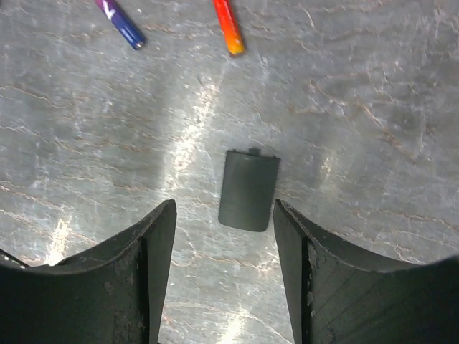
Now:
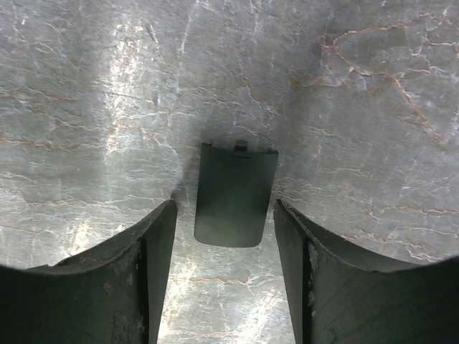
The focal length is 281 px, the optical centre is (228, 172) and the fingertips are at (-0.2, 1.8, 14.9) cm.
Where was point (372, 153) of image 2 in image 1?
[354, 163]
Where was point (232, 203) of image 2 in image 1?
[246, 195]
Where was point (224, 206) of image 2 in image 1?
[240, 197]
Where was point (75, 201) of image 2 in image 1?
[142, 187]
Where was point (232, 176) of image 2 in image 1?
[245, 174]
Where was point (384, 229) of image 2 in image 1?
[372, 230]
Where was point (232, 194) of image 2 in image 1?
[245, 188]
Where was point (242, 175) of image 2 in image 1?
[252, 173]
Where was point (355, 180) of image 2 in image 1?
[342, 185]
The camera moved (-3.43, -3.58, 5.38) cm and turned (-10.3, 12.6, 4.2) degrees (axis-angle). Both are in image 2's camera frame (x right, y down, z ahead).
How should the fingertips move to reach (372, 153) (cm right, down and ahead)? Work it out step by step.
In image 1: (354, 163)
Lens distortion: small
Without the rotation = (354, 163) rotated by (10.3, -12.6, -4.2) degrees = (285, 107)
Disparity in x = 285 − 372 = -87 px
Pixels from centre = 285 − 228 = 57 px
Depth = (focal length × move right − pixels from centre × move ahead) ÷ disparity = (281 × (-3.43) − 57 × 5.38) ÷ (-87) = (-963.83 − 306.66) ÷ (-87) = -1270.49 ÷ (-87) = 14.6 cm
Right of the camera = (x − centre x) × depth ÷ focal length = (372 − 228) × 14.6 ÷ 281 = 7.5 cm
Down from the camera = (y − centre y) × depth ÷ focal length = (153 − 172) × 14.6 ÷ 281 = -1.0 cm
Offset = (right, down, depth) − fingertips = (7.5, -1.0, 14.6) − (-0.2, 1.8, 14.9) = (7.7, -2.8, -0.3) cm
Between the fingers? no
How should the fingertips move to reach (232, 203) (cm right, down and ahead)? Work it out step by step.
In image 1: (246, 195)
Lens distortion: small
Without the rotation = (246, 195) rotated by (10.3, -12.6, -4.2) degrees = (183, 145)
Disparity in y = 145 − 203 = -58 px
Pixels from centre = 145 − 172 = -27 px
Depth = (focal length × move down − pixels from centre × move ahead) ÷ disparity = (281 × (-3.58) − (-27) × 5.38) ÷ (-58) = (-1005.98 − (-145.26)) ÷ (-58) = -860.72 ÷ (-58) = 14.8 cm
Right of the camera = (x − centre x) × depth ÷ focal length = (232 − 228) × 14.8 ÷ 281 = 0.2 cm
Down from the camera = (y − centre y) × depth ÷ focal length = (203 − 172) × 14.8 ÷ 281 = 1.6 cm
Offset = (right, down, depth) − fingertips = (0.2, 1.6, 14.8) − (-0.2, 1.8, 14.9) = (0.4, -0.2, -0.1) cm
Between the fingers? yes
